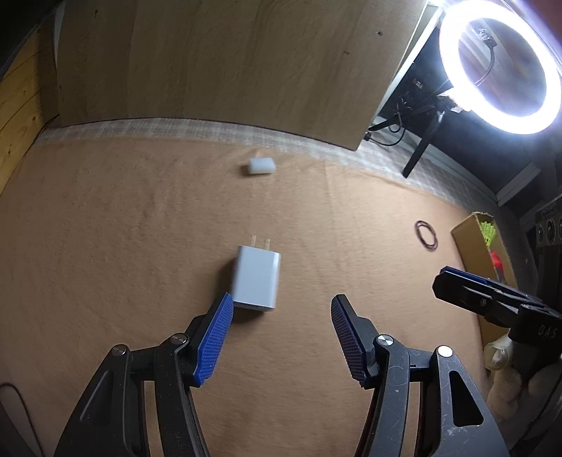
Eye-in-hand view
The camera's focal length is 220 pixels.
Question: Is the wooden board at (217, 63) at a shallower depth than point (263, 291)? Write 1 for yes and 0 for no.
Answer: 0

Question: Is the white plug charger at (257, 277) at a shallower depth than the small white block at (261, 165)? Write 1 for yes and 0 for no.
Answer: 1

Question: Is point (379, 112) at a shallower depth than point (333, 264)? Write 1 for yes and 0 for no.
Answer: 0

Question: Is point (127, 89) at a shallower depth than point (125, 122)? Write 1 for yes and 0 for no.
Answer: 1

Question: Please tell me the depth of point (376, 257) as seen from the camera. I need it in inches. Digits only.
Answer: 9.3

